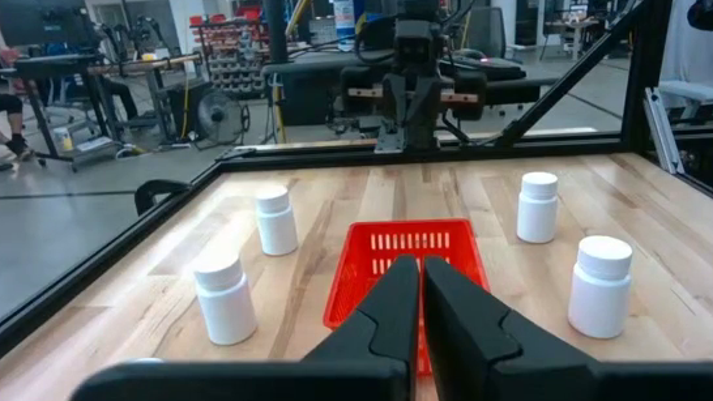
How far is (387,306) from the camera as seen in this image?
2.96 inches

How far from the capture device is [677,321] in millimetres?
265

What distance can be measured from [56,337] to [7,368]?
3.1cm

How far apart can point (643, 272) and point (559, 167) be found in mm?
193

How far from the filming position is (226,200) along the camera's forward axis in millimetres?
487

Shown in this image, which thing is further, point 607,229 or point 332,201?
point 332,201

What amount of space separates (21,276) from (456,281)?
2.231m

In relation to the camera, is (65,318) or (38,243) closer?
(65,318)

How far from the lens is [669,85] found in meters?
0.615

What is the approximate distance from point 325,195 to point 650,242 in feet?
1.034

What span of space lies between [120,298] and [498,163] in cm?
41.1

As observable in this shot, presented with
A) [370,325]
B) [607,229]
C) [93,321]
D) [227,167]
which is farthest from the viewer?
[227,167]

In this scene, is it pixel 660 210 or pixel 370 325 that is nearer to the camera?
pixel 370 325

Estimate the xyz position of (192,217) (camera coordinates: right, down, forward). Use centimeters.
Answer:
(-17.4, 1.8, 46.1)

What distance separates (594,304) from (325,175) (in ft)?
1.096

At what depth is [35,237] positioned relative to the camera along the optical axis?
2090 millimetres

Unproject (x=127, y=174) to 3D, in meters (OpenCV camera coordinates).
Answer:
(-1.396, -0.160, 2.659)

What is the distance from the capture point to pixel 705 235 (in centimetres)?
33.8

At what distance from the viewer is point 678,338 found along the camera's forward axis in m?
0.254

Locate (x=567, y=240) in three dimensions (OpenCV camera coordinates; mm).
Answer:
(182, 35, 354)

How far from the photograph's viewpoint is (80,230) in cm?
209.2

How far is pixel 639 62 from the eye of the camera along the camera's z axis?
1.722 feet

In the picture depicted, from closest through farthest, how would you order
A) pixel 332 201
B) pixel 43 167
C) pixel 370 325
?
pixel 370 325 → pixel 332 201 → pixel 43 167
